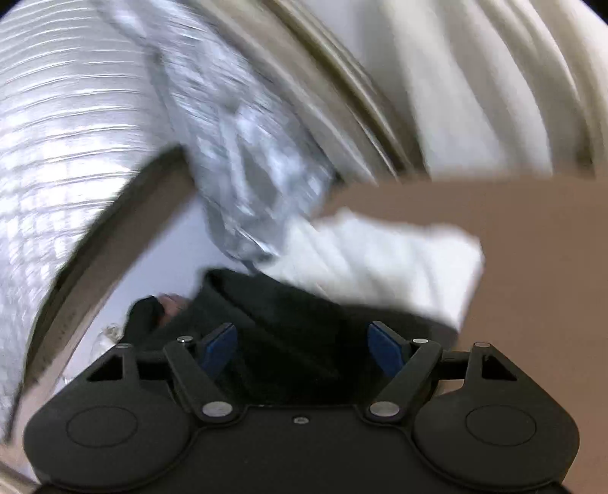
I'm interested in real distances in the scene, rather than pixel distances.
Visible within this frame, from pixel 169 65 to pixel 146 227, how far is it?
1.869ft

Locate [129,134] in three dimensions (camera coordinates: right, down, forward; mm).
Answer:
(-424, -318, 559)

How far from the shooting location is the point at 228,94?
0.798 m

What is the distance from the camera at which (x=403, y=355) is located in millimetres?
93

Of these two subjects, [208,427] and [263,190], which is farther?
[263,190]

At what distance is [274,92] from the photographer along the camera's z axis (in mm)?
850

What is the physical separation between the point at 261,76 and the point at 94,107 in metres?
0.568

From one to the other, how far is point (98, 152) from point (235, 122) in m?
0.473

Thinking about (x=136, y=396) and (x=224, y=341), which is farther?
(x=224, y=341)

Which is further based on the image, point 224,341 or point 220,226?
point 220,226

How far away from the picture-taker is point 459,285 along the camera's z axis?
0.246 metres

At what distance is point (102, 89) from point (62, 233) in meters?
0.401

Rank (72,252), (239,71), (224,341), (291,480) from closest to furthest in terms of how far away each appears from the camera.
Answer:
(291,480) < (224,341) < (72,252) < (239,71)

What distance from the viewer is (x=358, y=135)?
3.105ft

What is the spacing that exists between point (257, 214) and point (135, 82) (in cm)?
57.9

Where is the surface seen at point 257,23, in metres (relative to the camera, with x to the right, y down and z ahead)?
(-0.141, -0.842, 0.716)

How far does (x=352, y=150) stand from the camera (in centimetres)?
93.3

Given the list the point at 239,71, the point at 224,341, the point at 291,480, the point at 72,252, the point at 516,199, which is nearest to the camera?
the point at 291,480

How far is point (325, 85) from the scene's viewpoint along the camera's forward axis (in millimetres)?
866

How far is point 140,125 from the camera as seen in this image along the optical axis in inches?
22.80

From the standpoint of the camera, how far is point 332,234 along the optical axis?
38.5 centimetres

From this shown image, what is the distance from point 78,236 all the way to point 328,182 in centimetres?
80.8

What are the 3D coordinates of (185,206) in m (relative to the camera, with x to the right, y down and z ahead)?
(-0.371, -0.179, 0.863)
